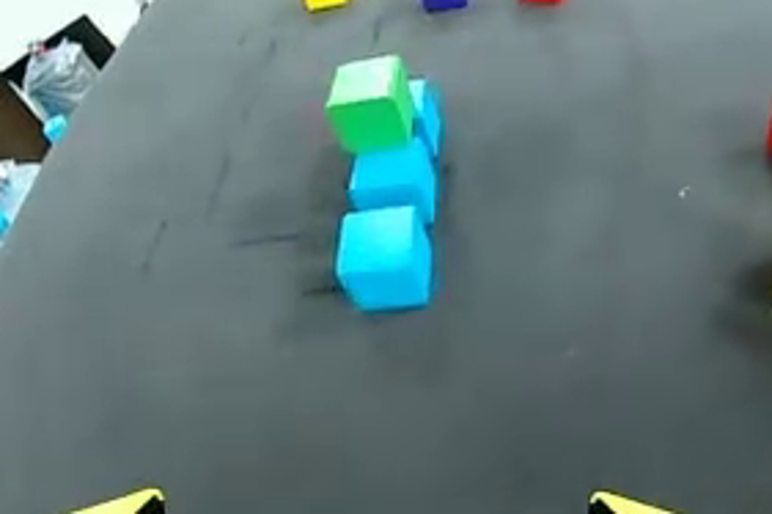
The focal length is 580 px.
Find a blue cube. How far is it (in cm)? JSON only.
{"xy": [380, 262], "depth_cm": 22.0}
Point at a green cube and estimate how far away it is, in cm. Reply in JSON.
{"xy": [366, 100], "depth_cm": 23.2}
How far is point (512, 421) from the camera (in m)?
0.198
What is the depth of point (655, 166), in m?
0.239
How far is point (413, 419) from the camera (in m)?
0.211
